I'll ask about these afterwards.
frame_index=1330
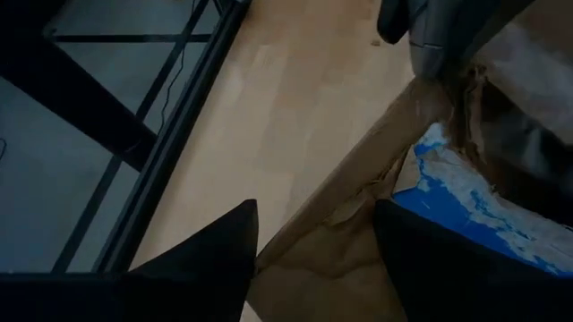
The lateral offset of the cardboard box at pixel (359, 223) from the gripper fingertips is 0.016 m right.
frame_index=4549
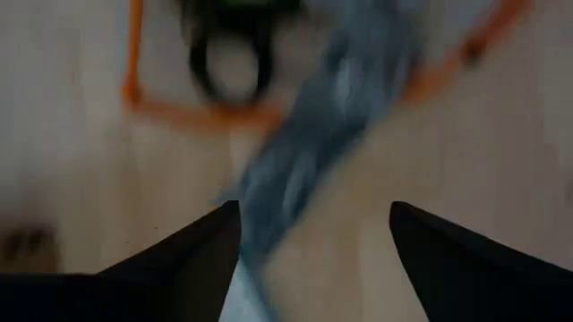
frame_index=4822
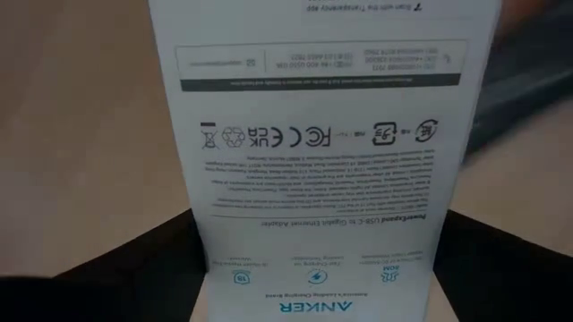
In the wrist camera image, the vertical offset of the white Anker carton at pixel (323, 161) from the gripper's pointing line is 0.031 m up.
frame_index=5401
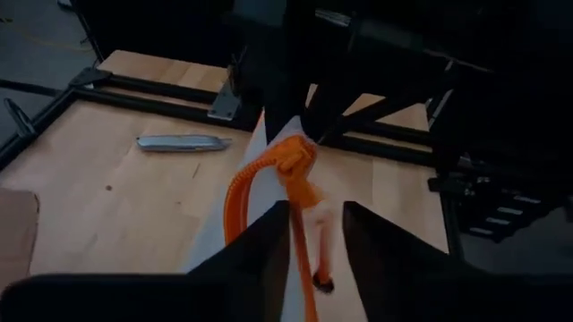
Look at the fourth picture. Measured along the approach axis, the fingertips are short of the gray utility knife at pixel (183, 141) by 0.394 m.
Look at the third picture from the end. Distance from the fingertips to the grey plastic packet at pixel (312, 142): 0.113 m.
